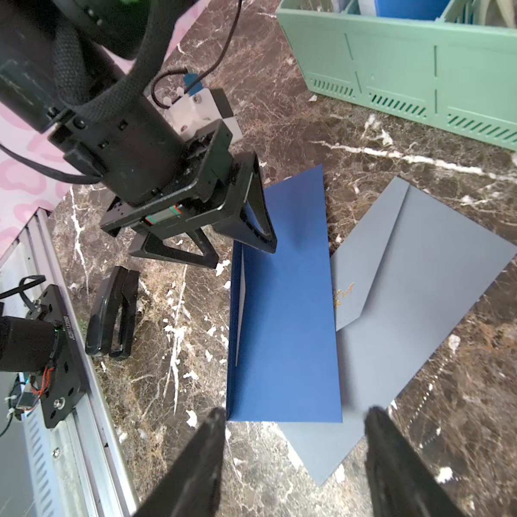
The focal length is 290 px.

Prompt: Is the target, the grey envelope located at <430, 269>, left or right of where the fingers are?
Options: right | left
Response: right

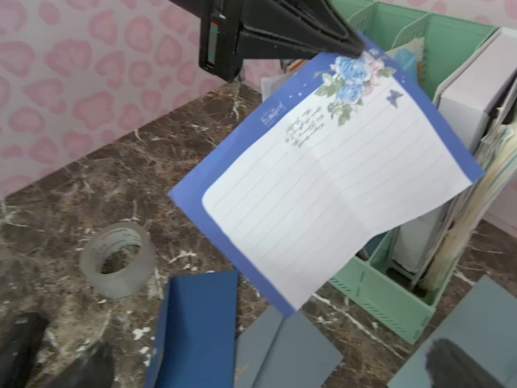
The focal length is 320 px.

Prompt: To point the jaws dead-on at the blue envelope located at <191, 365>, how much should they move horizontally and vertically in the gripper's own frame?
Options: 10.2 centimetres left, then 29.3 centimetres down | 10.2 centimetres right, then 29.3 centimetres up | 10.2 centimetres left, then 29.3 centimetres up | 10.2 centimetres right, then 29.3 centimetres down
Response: 10.2 centimetres left, then 29.3 centimetres down

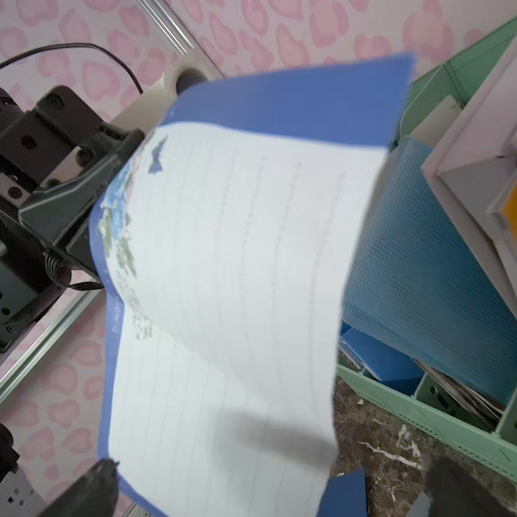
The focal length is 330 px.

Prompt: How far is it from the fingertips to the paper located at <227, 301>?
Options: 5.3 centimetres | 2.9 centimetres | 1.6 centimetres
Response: 5.3 centimetres

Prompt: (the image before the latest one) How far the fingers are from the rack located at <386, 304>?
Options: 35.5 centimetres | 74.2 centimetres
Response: 35.5 centimetres

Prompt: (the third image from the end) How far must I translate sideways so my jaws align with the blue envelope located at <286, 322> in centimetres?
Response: 0.8 centimetres left

